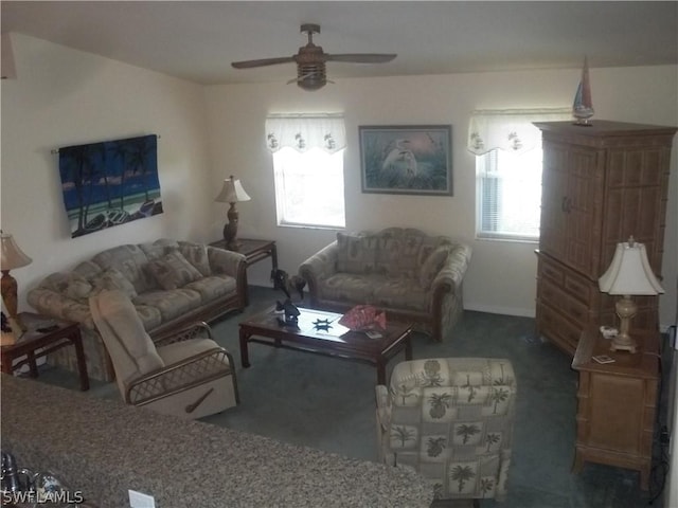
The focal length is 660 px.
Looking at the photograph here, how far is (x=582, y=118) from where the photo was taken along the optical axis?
5.19 meters

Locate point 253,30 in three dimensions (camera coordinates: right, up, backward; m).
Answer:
(-0.66, 1.72, -5.08)

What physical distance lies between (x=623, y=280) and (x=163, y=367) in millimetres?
3078

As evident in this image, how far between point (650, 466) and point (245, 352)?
3297mm

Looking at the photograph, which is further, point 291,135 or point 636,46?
point 291,135

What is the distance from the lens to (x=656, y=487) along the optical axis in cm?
389

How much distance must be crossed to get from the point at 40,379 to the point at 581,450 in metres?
4.47

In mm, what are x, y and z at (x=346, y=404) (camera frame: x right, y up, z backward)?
(62, -1170, -5121)

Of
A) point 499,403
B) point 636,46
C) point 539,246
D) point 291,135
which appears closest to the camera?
point 499,403

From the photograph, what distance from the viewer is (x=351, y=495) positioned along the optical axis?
1663 millimetres

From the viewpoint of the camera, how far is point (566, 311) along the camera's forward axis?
17.9 feet

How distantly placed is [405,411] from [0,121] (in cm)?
433

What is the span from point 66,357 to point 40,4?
2.94m

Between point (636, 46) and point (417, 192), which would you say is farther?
point (417, 192)

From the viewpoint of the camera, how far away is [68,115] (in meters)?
6.17

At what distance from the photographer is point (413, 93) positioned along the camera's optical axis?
668 centimetres

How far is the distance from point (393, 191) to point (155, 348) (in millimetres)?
3212

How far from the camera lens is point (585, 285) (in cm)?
514

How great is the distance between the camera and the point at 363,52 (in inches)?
218

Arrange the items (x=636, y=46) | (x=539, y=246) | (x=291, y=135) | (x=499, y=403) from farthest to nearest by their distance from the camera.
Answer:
(x=291, y=135) → (x=539, y=246) → (x=636, y=46) → (x=499, y=403)

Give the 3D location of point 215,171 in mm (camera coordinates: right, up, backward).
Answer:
(-1513, 1006, -8102)

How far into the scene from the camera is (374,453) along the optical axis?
4.47 m
